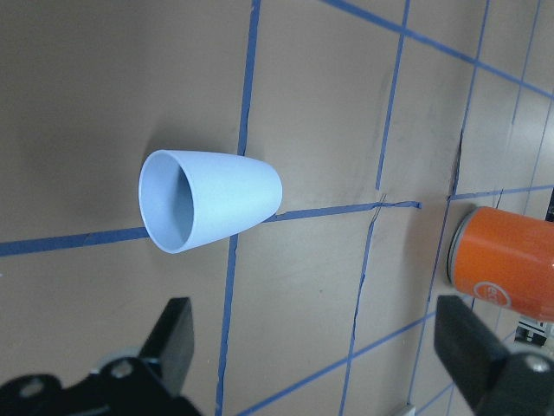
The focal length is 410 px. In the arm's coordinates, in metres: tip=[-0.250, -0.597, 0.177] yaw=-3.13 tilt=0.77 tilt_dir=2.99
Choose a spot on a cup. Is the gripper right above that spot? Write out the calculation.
Cup: pixel (210, 201)
Where the gripper would land: (104, 194)
Offset right in the picture ~ 0.048 m
Offset up in the picture ~ -0.001 m
Picture right, in the arm's axes = (cos(yaw), sin(yaw)) = (cos(-3.13), sin(-3.13)) = (-1.000, -0.012)
Picture up, in the arm's axes = (-sin(yaw), cos(yaw)) = (0.012, -1.000)
Move = offset right * picture right + offset up * picture up = 0.048 * (-1.000, -0.012) + (-0.001) * (0.012, -1.000) = (-0.048, 0.000) m
New position = tip + move = (-0.250, -0.597) + (-0.048, 0.000) = (-0.298, -0.597) m
Distance to move = sqrt((-0.048)**2 + 0.000**2) = 0.048 m
Lined up (within 0.02 m)? 0.048 >= 0.02, so no
